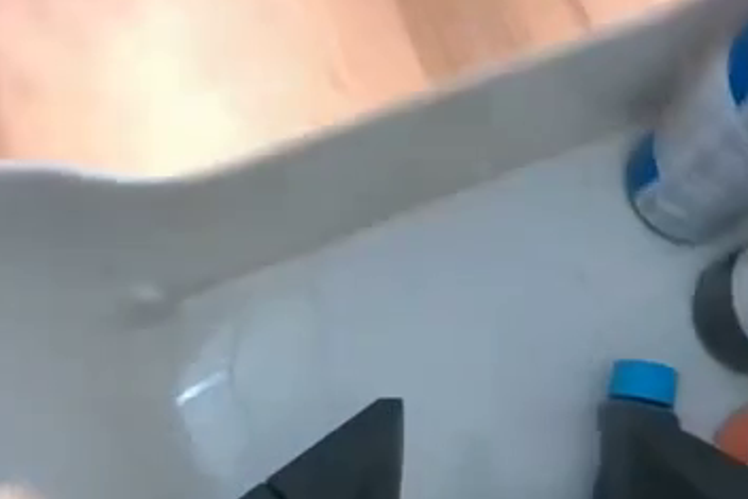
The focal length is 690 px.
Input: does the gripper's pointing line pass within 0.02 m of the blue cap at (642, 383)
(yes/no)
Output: No.
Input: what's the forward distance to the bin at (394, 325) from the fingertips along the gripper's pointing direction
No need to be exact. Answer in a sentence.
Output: Looking down the gripper's axis, the fingertips are behind the bin at (394, 325) by 0.07 m.
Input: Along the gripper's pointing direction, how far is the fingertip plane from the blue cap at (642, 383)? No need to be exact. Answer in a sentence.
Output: To be level with the blue cap at (642, 383), the gripper must still advance 0.05 m.
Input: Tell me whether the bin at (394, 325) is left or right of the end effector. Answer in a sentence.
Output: The bin at (394, 325) is positioned to the gripper's left.
